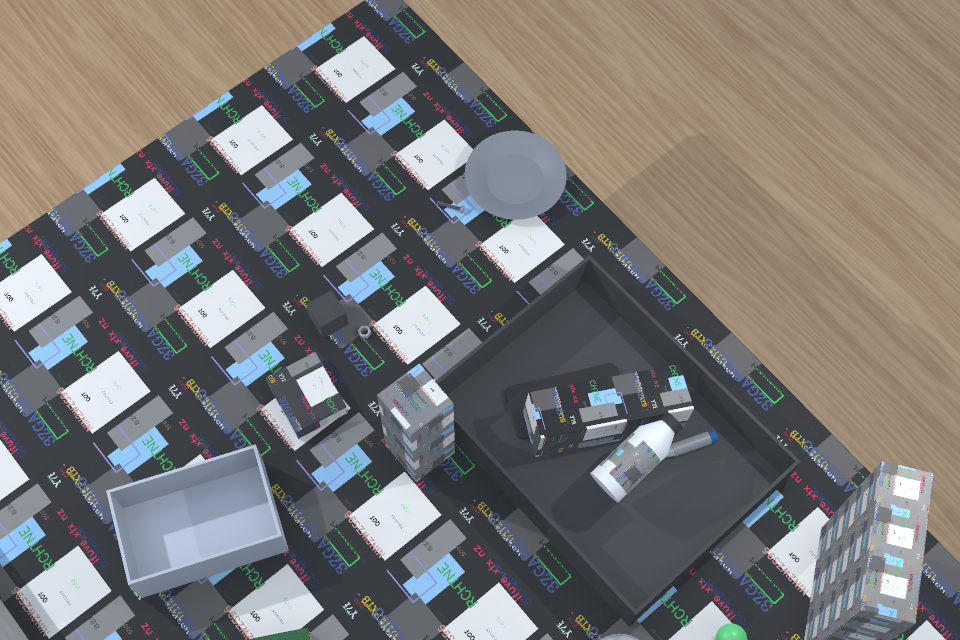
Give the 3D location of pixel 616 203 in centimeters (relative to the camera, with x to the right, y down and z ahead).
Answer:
(27.2, -23.2, 273.9)

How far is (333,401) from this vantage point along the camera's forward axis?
186.5 cm

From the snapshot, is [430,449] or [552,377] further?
[552,377]

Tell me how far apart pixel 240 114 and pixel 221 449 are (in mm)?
531

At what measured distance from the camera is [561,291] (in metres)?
1.92

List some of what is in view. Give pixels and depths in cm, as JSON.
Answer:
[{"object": "plate", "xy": [515, 175], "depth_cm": 203.5}, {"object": "block", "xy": [327, 314], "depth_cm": 190.2}]

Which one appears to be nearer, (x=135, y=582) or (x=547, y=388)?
(x=135, y=582)

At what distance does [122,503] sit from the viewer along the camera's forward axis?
5.943 feet

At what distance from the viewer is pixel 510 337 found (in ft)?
6.26

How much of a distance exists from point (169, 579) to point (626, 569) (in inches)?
23.22

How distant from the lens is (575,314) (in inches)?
76.65

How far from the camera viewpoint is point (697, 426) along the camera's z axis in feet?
6.17

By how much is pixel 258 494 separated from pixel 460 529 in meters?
0.27

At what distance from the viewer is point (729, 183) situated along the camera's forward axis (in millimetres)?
2760

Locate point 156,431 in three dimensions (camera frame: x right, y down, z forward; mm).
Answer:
(-442, 152, 1875)

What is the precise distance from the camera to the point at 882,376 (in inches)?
102.18

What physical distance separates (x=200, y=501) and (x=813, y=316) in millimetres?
1322

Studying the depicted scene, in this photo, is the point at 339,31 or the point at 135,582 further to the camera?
the point at 339,31
